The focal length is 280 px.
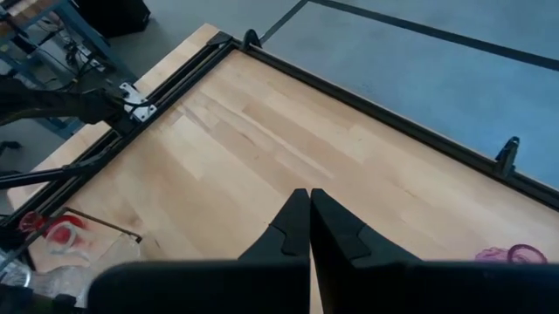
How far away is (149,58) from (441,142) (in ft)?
8.483

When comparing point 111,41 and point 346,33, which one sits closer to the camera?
point 346,33

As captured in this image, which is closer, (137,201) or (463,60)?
(137,201)

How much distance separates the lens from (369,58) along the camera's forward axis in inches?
71.30

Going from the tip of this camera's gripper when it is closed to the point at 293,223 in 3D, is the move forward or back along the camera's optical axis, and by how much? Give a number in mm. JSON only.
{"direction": "back", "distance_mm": 33}

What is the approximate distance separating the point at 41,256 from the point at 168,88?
1.646ft

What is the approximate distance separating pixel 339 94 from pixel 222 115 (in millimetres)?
286

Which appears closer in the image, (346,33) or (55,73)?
(346,33)

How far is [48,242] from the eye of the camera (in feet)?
1.977

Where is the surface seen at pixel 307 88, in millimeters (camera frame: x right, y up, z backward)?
(69, 160, -670)

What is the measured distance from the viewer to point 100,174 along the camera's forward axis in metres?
0.718

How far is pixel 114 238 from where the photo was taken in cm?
59.9

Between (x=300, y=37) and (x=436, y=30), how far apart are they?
90.2 centimetres

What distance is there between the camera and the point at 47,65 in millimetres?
2415

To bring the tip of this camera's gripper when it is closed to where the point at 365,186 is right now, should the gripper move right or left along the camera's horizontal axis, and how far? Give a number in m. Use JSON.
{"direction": "right", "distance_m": 0.151}

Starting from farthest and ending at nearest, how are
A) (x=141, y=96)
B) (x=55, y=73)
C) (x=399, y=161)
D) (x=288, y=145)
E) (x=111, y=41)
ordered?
(x=111, y=41)
(x=55, y=73)
(x=141, y=96)
(x=288, y=145)
(x=399, y=161)

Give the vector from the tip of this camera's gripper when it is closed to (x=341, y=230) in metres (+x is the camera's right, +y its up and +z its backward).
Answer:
(0.006, -0.001, 0.037)

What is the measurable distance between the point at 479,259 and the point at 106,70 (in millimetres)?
2554

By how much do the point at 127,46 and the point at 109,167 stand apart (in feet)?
8.032

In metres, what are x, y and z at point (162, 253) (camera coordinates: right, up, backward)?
(-0.228, -0.194, -0.559)

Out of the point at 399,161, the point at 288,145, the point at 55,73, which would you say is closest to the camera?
the point at 399,161

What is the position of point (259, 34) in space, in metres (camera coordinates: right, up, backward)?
(-0.142, 0.967, -2.239)

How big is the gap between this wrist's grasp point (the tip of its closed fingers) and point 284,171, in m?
0.469

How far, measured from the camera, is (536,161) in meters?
1.250

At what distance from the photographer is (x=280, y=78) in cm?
70.8

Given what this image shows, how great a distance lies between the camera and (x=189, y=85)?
77.9 cm

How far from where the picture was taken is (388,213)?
48.4 cm
